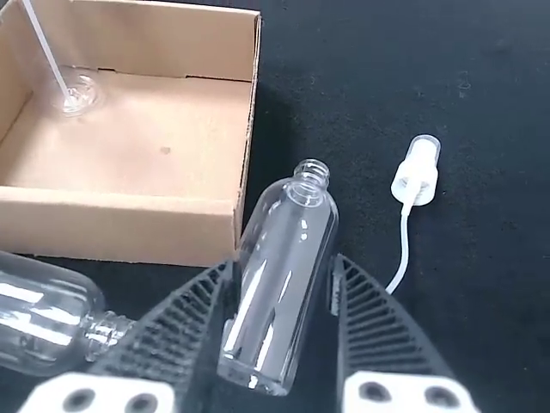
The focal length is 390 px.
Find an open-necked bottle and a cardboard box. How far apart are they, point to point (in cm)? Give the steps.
Open-necked bottle: pixel (280, 274), depth ≈ 16.2 cm
Cardboard box: pixel (129, 223), depth ≈ 15.8 cm
Offset in the image plane ≈ 6.5 cm
Depth offset = 16.2 - 15.8 = 0.4 cm
Distance = √(offset in the image plane² + depth offset²) = √(6.5² + 0.4²) = 6.5 cm
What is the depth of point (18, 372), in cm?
16.8
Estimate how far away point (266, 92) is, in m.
0.278
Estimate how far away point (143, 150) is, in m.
0.240
